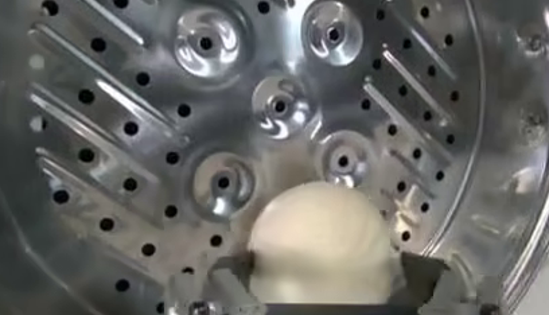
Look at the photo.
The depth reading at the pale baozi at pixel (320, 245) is 23.3 centimeters.
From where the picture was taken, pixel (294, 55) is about 24.5 centimeters away.
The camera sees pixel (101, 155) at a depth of 22.2 centimeters.
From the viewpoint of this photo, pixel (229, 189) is 24.5 centimeters away.
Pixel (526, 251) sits 22.8 centimeters from the camera.
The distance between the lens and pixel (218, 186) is 24.3 centimeters.
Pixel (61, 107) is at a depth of 21.2 centimeters.
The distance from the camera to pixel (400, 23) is 26.3 centimeters.
